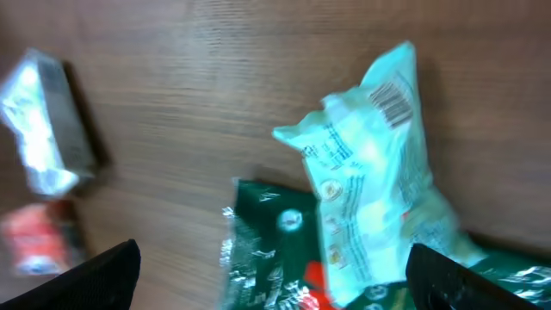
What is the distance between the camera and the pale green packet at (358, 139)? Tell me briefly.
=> The distance from the camera to the pale green packet at (358, 139) is 0.135m.
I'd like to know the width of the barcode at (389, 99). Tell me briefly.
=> For the barcode at (389, 99), the width is 0.013m.
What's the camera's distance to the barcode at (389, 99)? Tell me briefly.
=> Relative to the camera, the barcode at (389, 99) sits at a depth of 0.133m.
